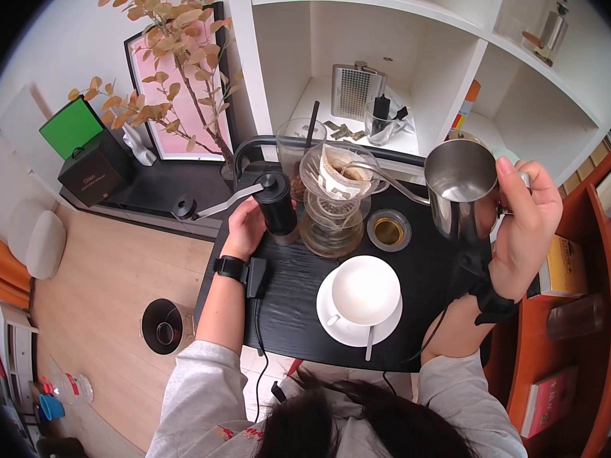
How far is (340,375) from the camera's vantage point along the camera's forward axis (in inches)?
18.18

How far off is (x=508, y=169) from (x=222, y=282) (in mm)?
396

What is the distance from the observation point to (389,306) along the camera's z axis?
30.5 centimetres

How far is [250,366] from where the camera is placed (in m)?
0.965

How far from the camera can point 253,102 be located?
0.411 meters

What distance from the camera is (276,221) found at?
38.0 cm

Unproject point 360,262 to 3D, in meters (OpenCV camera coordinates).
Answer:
(0.079, 0.048, 0.327)

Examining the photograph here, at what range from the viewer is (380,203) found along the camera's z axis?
0.477 metres

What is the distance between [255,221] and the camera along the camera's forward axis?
41.1cm

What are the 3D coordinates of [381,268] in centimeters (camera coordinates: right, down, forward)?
(10.8, 5.6, 32.1)

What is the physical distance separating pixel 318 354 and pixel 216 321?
0.173m

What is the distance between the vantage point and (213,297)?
34.5 centimetres

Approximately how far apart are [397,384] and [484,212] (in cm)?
39.7

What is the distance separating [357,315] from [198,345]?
0.247m

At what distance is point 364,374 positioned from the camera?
439 millimetres

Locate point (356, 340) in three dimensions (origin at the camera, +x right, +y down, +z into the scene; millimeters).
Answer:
(82, 181, 342)
